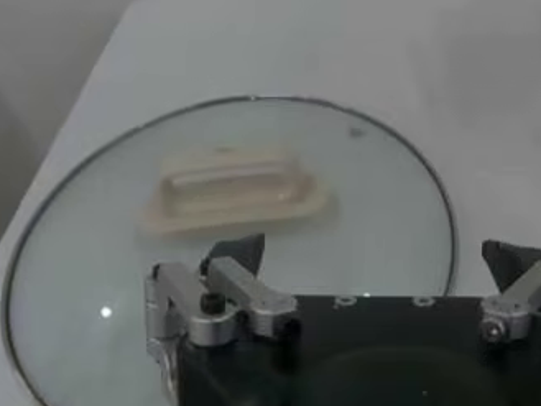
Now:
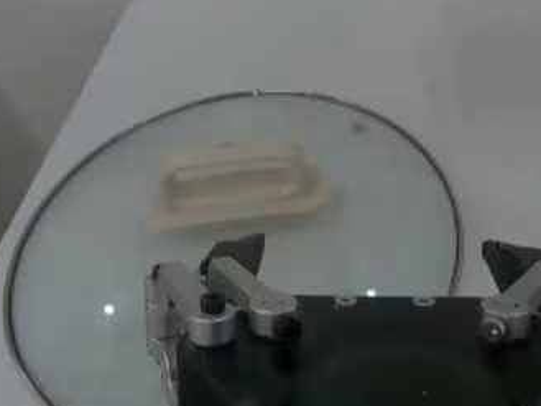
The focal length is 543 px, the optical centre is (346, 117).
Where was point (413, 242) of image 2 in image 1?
[408, 246]
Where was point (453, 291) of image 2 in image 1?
[449, 292]
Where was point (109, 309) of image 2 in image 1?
[106, 312]
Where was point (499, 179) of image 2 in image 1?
[494, 185]
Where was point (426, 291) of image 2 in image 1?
[424, 292]
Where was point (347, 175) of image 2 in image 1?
[344, 179]
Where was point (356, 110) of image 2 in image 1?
[352, 115]
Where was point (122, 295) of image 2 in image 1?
[120, 296]
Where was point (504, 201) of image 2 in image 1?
[499, 206]
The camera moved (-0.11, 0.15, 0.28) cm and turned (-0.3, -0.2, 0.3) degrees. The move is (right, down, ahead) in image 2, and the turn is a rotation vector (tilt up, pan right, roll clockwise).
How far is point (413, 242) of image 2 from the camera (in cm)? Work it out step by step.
In image 1: (408, 246)
Lens distortion: small
Without the rotation = (408, 246) rotated by (0.3, 0.2, -0.3) degrees = (411, 243)
Shift in x = 411 - 413 = -2 px, too small to triangulate
Depth ≈ 34.4 cm
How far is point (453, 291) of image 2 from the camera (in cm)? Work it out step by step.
In image 1: (449, 292)
Lens distortion: small
Without the rotation = (449, 292) rotated by (0.3, 0.2, -0.3) degrees = (452, 288)
Shift in y = 288 - 291 = -3 px, too small to triangulate
Depth ≈ 31.8 cm
